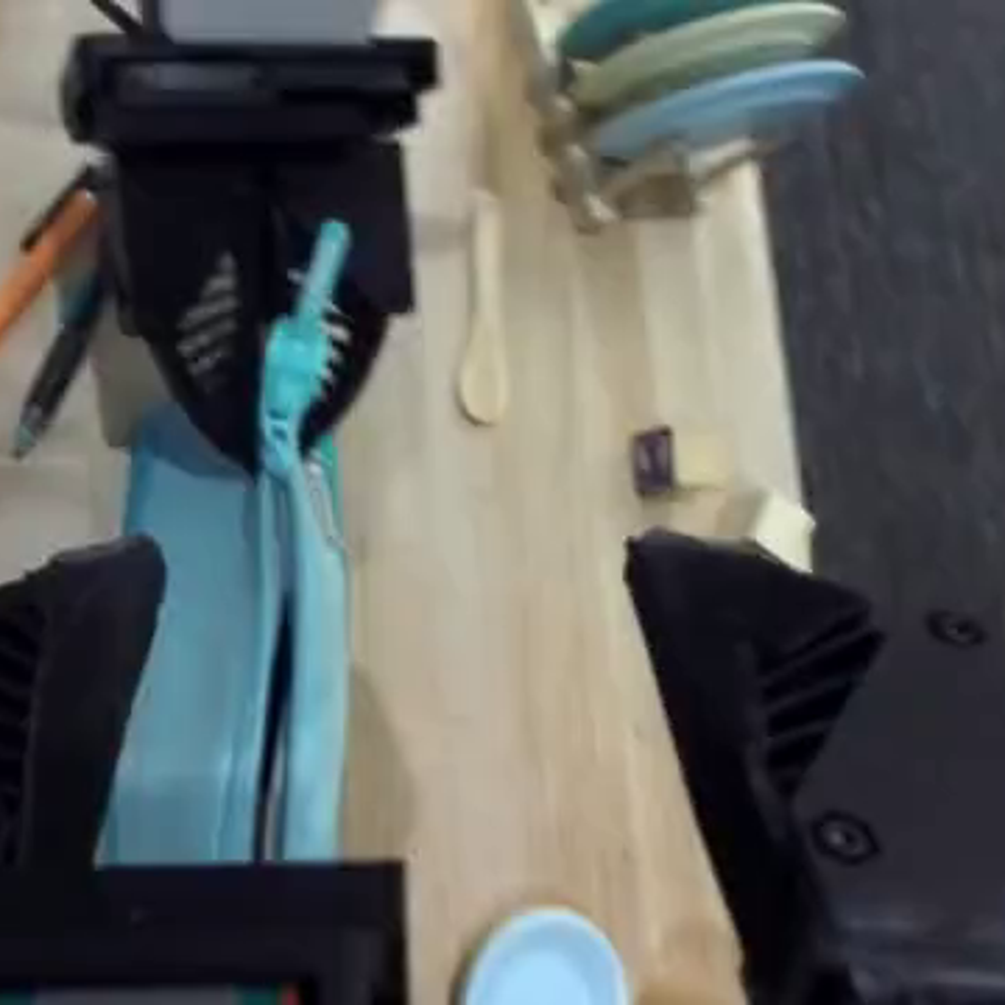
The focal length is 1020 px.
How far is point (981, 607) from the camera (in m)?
1.849
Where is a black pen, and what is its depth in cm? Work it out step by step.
Pixel: (82, 305)
Edge pixels: (29, 450), (98, 264)
Size in the image = √((98 − 29)² + (450 − 264)²) = 198 px
Actual size ≈ 7.8 cm
Distance = focal length × actual size ÷ size in the image = 1020 × 7.8 ÷ 198 = 40.2 cm
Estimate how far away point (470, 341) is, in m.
0.460
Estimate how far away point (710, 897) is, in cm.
47.1
